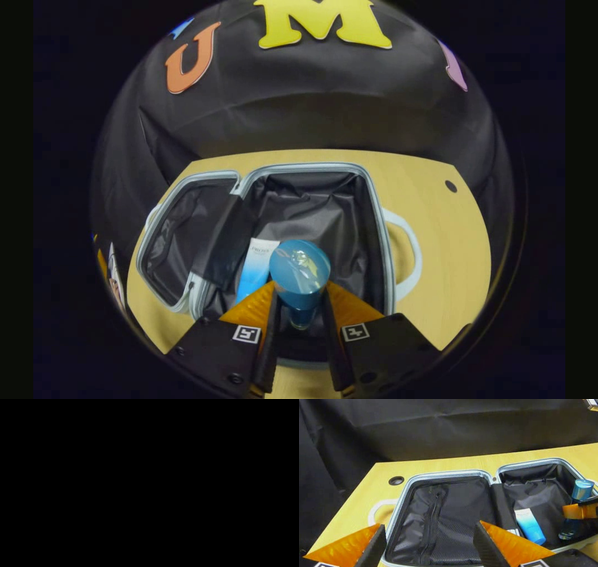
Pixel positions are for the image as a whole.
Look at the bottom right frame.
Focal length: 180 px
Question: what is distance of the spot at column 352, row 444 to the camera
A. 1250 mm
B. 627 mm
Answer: B.

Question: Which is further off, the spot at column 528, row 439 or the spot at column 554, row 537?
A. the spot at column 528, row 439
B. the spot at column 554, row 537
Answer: A.

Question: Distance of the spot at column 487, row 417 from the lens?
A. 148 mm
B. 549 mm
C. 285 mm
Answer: B.

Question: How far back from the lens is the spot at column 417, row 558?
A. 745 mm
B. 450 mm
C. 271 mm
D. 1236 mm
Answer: C.

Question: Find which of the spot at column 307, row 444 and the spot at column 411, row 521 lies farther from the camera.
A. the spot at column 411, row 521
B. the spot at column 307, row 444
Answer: B.

